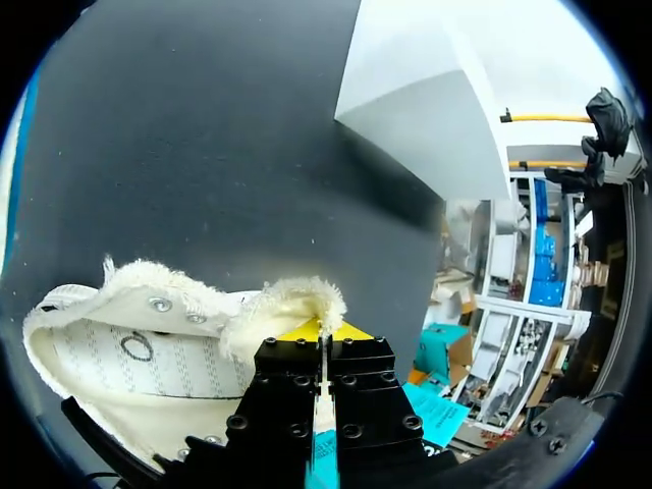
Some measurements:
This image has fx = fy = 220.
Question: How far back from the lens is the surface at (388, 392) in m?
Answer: Estimated at 0.063 m.

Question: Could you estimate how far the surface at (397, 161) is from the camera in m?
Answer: Depth: 0.271 m.

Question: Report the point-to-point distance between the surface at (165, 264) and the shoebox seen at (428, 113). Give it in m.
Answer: Roughly 0.248 m in a straight line.

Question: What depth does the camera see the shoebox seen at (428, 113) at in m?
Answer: Approximately 0.155 m.

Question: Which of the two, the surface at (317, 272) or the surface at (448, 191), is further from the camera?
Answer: The surface at (448, 191) sits farther back.

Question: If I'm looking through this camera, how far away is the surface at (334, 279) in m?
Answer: 0.218 m, roughly.

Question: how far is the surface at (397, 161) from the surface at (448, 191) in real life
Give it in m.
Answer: I get 0.127 m.

